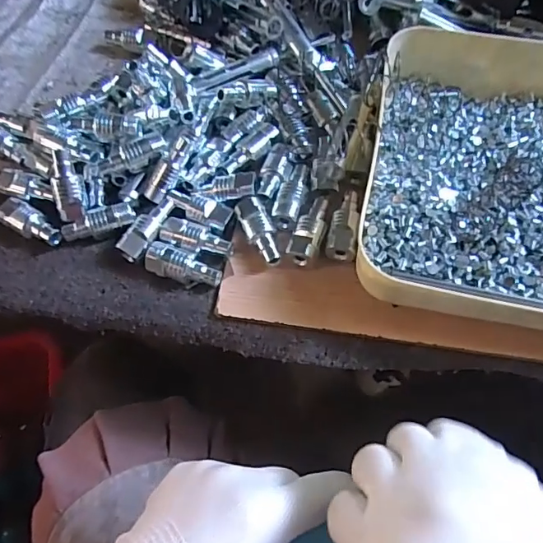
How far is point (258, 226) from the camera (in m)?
0.338
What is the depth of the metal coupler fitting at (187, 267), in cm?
33.8
